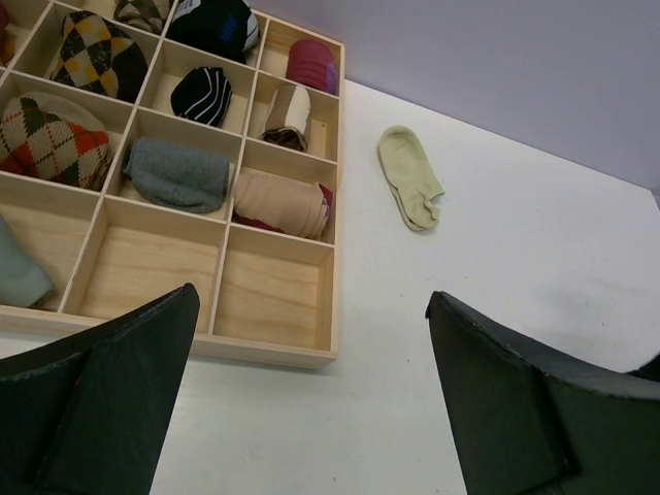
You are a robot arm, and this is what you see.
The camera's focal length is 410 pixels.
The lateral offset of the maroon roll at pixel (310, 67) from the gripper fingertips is 0.02 m to the left.
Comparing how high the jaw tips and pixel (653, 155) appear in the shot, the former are lower.
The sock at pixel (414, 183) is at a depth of 0.55 m.
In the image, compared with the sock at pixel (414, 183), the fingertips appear lower.
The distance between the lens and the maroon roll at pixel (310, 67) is 0.51 m.
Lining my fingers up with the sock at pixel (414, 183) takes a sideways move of 0.12 m to the right.
